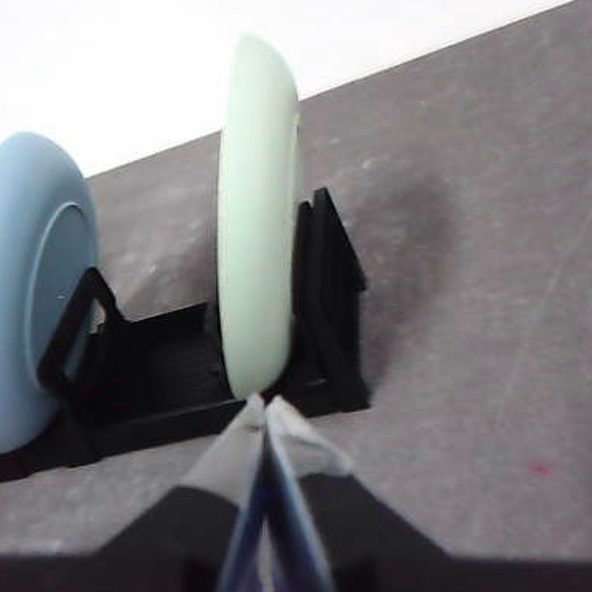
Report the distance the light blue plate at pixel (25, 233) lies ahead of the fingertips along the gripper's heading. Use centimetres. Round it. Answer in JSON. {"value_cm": 24}
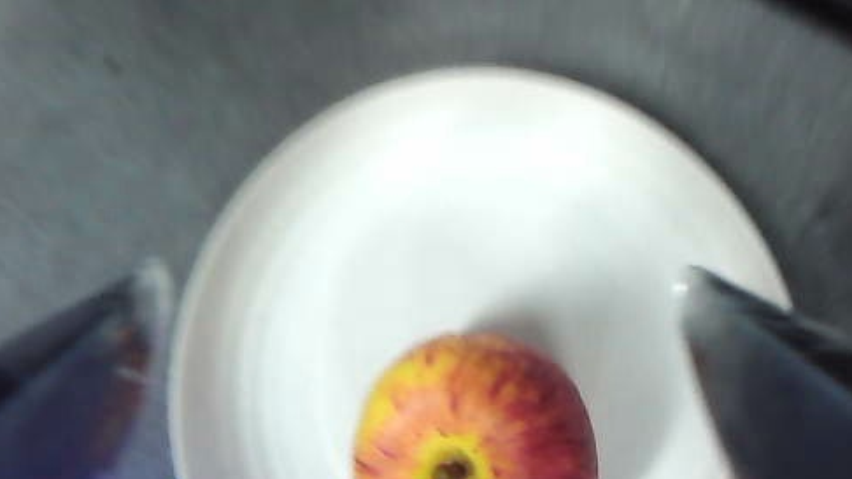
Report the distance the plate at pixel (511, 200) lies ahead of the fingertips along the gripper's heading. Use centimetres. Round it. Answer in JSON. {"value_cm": 14}
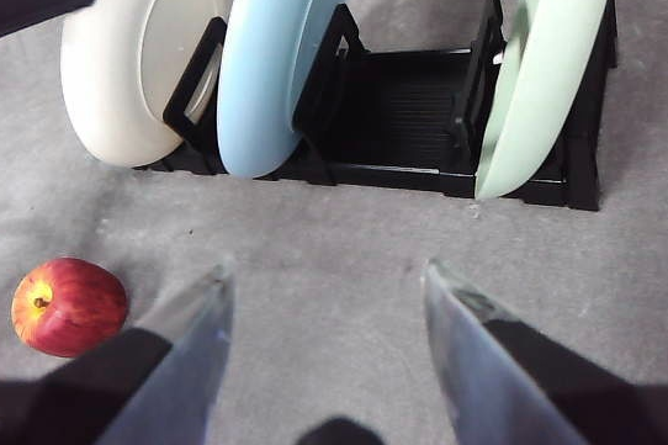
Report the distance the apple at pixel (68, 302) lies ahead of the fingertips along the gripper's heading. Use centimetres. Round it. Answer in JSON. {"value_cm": 21}
